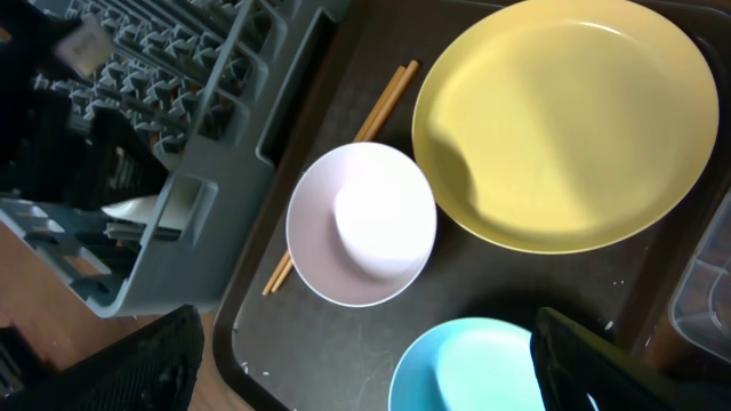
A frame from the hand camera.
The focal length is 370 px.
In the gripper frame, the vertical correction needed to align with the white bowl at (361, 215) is 7.0 cm down.
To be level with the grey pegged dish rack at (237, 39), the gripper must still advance 23.8 cm.
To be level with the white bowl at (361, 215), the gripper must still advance 21.4 cm.
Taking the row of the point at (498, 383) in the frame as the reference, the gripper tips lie above it.
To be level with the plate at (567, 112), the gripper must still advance 19.7 cm.
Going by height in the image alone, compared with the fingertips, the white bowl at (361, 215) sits higher.
